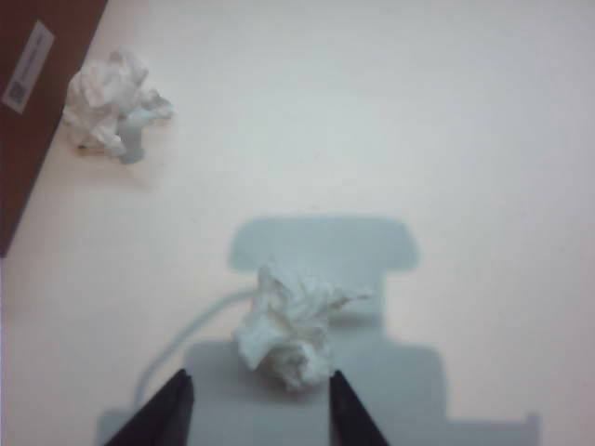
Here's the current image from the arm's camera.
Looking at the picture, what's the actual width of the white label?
1.1 cm

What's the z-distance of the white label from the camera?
19.2 cm

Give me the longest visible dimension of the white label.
4.1 cm

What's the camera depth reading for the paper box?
20.4 cm

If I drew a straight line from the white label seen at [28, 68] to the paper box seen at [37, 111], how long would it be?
2.1 cm

